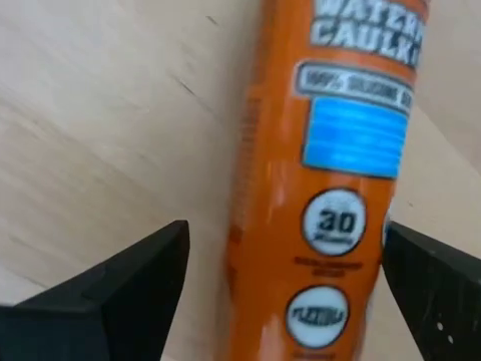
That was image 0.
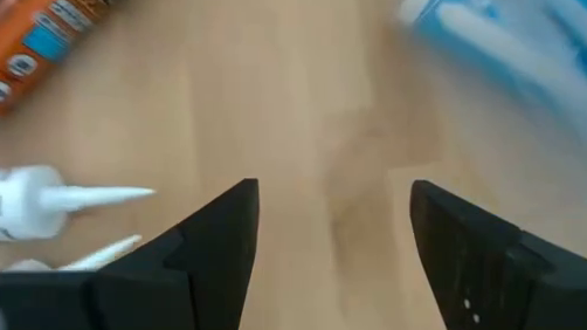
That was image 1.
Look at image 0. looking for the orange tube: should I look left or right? right
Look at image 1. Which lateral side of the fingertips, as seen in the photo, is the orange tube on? left
